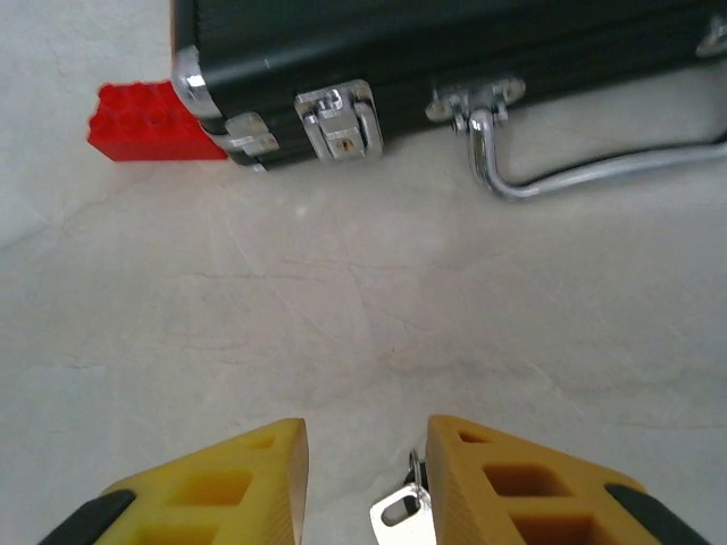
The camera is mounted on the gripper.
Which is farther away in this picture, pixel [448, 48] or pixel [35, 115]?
pixel [35, 115]

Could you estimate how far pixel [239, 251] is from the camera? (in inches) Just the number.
7.7

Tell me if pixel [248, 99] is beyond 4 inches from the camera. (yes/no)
yes

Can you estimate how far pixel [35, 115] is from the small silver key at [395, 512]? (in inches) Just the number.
10.8

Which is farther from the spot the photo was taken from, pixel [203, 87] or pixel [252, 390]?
pixel [252, 390]

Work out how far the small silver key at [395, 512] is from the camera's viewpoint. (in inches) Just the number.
6.0

